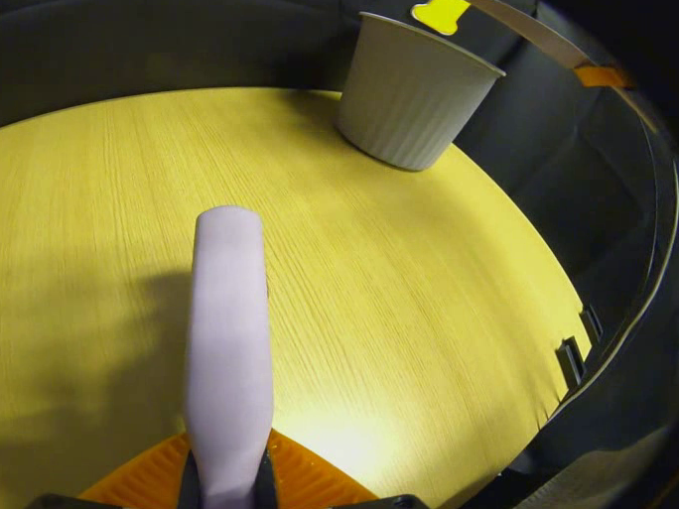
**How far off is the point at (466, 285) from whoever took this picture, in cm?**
37.0 cm

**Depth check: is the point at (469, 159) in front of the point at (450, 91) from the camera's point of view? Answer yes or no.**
No

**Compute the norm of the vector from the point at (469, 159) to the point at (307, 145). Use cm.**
42.0 cm

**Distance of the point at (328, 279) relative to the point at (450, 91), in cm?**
32.0 cm

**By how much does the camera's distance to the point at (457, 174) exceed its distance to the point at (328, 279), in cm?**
27.4 cm

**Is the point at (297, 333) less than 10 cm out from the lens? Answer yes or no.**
No

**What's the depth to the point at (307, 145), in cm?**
41.8 cm

